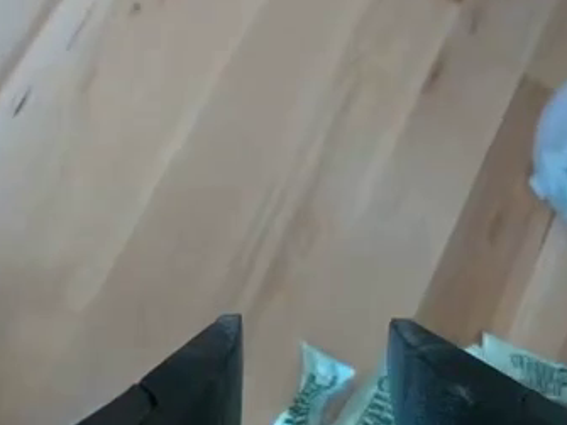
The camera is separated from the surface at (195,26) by 27.9 centimetres.
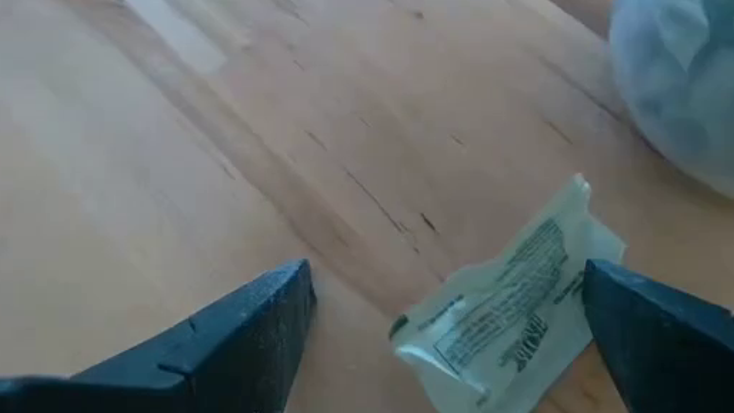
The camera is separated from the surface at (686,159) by 10.1 centimetres.
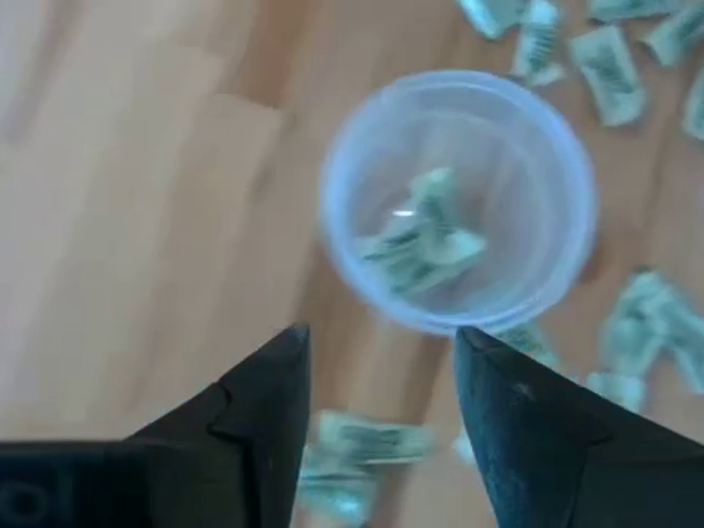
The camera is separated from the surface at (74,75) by 27.1 centimetres.
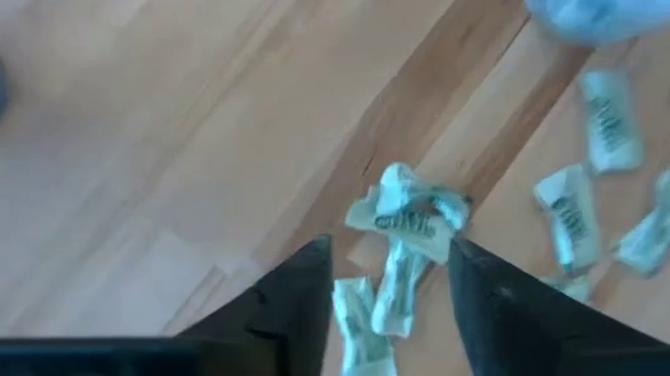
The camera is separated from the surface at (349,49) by 23.9 centimetres.
